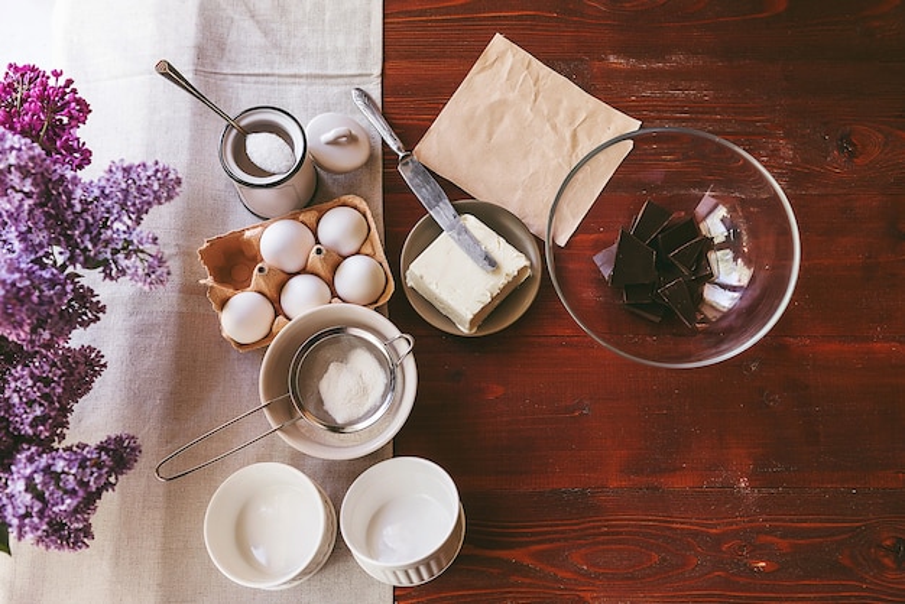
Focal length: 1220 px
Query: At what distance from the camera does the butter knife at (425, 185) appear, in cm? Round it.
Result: Looks like 102 cm.
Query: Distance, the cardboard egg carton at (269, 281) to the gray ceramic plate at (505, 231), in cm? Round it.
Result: approx 20 cm
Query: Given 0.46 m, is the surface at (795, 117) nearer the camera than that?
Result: no
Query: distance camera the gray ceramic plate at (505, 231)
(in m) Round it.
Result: The depth is 1.03 m.
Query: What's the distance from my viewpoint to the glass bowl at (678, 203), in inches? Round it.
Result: Close to 40 in.
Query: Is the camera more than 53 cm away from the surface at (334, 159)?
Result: yes
